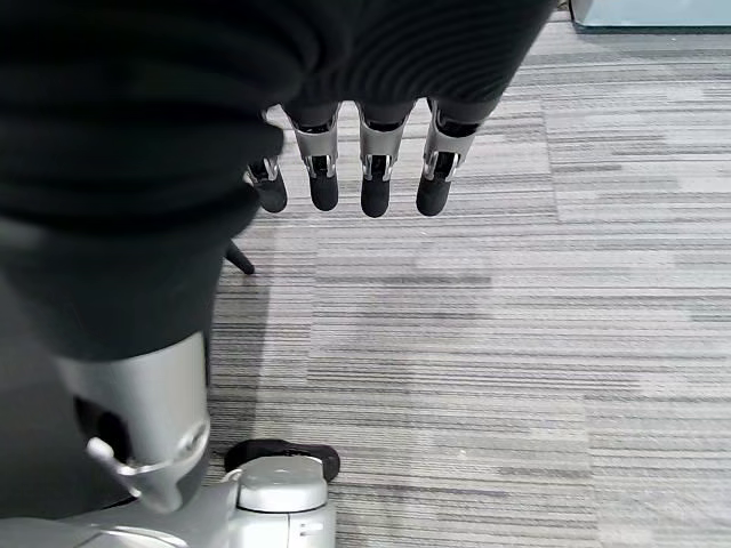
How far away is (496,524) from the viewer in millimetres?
533

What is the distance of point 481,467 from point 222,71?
24.78 inches

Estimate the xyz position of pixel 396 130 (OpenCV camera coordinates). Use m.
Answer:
(0.018, -0.059, 0.133)

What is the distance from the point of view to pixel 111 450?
2.93 inches

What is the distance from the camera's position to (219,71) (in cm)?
5.2

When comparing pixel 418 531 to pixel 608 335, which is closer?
pixel 418 531

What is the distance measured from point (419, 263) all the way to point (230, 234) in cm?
61.4

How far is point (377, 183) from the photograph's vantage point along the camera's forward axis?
17.3 cm

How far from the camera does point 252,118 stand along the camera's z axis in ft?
0.198

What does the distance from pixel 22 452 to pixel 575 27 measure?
111.3 centimetres

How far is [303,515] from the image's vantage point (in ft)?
0.981

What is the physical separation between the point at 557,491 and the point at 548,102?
28.04 inches

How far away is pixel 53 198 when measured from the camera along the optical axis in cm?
5.2

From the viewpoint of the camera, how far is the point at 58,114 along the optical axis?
0.153 ft

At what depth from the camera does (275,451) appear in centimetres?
58.1

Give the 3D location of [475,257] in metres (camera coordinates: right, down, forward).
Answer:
(0.230, -0.059, 0.655)

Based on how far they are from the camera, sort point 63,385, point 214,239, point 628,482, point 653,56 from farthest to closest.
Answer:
point 653,56, point 628,482, point 63,385, point 214,239

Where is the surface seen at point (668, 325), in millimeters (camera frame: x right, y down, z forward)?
(518, 59, 584)

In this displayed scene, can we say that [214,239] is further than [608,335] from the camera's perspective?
No

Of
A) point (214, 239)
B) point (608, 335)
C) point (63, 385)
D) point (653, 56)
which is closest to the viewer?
point (214, 239)

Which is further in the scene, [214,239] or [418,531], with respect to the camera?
[418,531]

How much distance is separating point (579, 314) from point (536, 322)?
0.072 meters

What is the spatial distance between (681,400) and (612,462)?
147 mm
